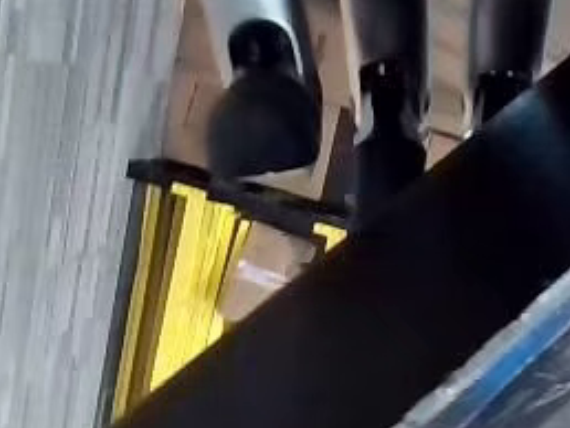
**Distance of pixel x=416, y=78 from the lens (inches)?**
That's 6.1 in.

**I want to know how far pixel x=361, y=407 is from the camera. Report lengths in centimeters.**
Looks like 8.6 cm.

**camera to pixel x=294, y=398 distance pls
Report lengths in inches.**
The camera is 3.6 in from pixel x=294, y=398.

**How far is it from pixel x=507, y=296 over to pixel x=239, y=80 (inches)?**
Looks like 2.6 in.

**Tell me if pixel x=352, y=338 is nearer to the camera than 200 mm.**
yes

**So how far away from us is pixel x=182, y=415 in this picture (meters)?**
Maybe 0.096 m.

